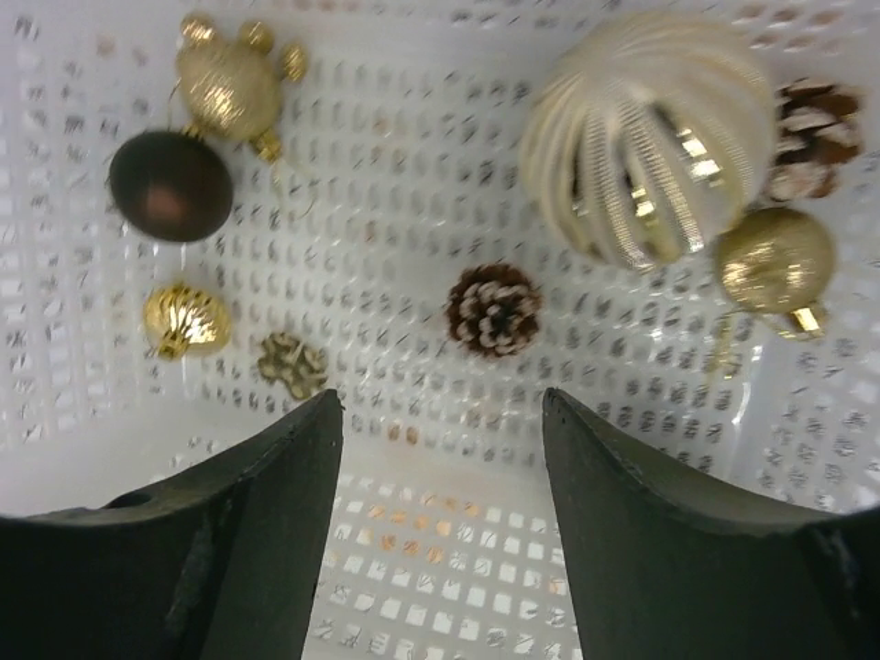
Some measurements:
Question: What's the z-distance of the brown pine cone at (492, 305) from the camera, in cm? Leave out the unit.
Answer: 21.5

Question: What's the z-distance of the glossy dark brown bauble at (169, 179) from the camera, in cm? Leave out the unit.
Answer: 21.0

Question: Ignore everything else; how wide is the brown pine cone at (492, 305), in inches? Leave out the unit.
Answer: 1.5

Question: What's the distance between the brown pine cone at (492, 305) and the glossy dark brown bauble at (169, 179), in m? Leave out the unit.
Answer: 0.137

